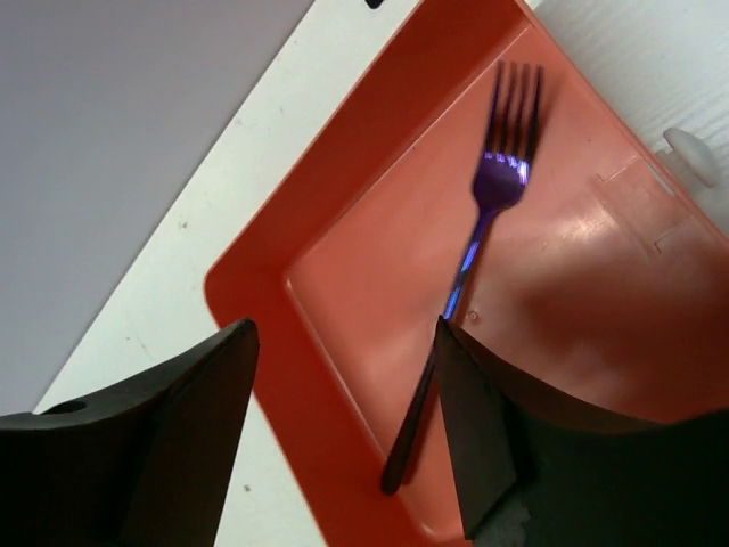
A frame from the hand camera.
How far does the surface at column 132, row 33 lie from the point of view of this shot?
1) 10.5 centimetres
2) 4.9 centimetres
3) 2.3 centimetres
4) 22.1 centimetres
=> 4) 22.1 centimetres
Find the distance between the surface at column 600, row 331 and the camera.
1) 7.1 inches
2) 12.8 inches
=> 1) 7.1 inches
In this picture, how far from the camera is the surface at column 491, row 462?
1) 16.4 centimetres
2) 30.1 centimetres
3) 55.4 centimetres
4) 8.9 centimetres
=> 4) 8.9 centimetres
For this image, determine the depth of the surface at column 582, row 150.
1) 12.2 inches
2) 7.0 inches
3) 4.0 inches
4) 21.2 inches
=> 2) 7.0 inches
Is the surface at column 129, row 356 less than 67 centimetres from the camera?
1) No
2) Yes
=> 2) Yes
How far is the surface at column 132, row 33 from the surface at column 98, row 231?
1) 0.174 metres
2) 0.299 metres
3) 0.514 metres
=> 1) 0.174 metres
